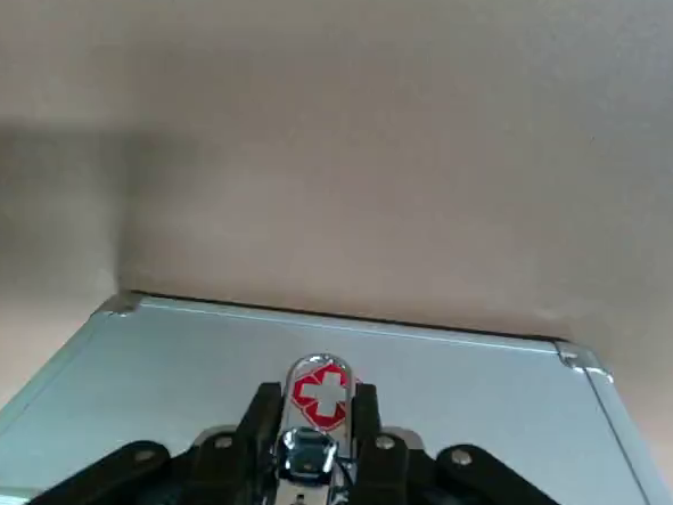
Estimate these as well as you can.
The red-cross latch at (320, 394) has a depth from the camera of 16.4 cm.
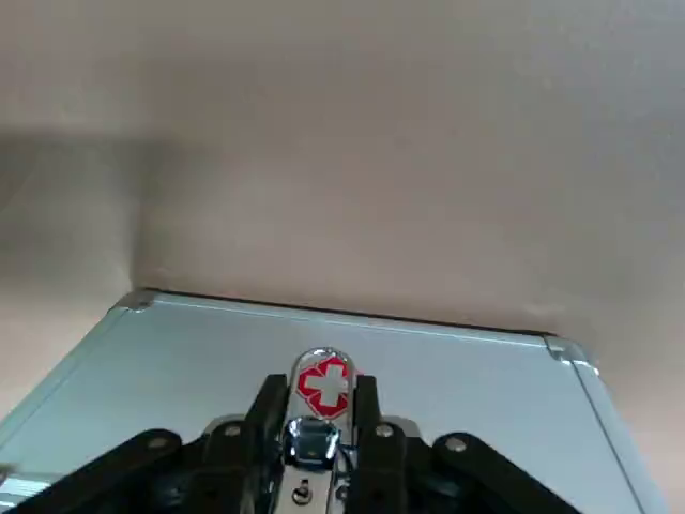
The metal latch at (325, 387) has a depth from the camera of 16.4 cm.
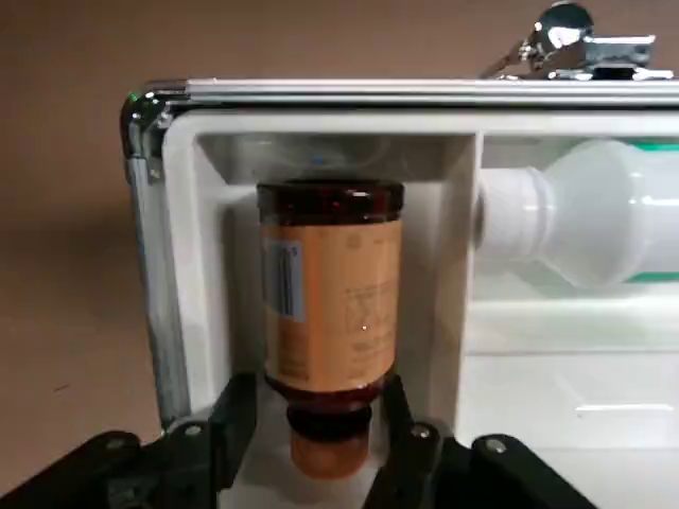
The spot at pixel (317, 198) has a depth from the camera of 10.6 cm.
